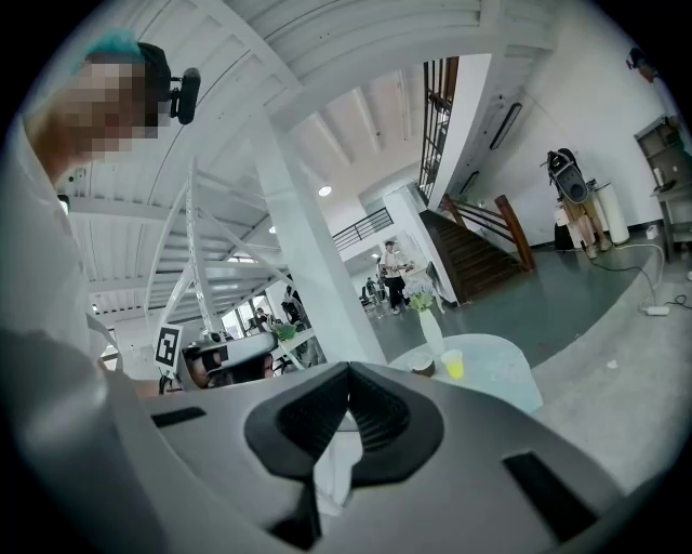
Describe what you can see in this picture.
A fisheye view past a grey gripper with black fingers shows a large white hall with a wooden staircase, a few people, and a table holding a vase of flowers and a yellow cup.
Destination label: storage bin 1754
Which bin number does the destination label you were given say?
Bin 1754
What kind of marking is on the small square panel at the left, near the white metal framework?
It has a black-and-white square marker pattern, like a fiducial tag.
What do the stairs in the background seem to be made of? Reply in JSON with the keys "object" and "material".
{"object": "stairs", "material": "wood"}
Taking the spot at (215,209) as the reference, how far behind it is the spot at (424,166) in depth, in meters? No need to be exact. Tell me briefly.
3.23 metres farther.
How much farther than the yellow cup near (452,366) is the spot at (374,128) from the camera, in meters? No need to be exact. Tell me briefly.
Close to 3.51 metres.
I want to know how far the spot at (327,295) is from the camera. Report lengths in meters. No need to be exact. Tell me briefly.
Somewhere near 0.75 metres.
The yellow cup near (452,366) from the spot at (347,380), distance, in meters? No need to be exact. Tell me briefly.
0.53 metres or so.
